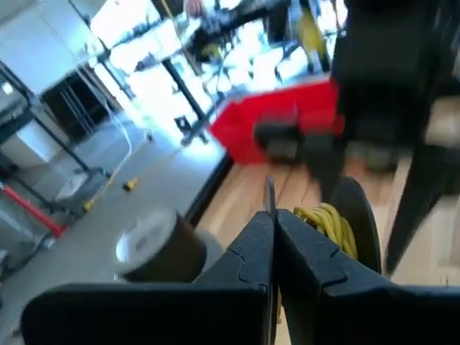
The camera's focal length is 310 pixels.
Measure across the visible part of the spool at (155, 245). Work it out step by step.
Actual size ≈ 11.7 cm
Endpoints: (116, 245), (205, 245)
Size in the image = 205 - 116 = 89 px
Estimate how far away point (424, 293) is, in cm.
3.4
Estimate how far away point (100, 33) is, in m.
3.73
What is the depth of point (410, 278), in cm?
32.6
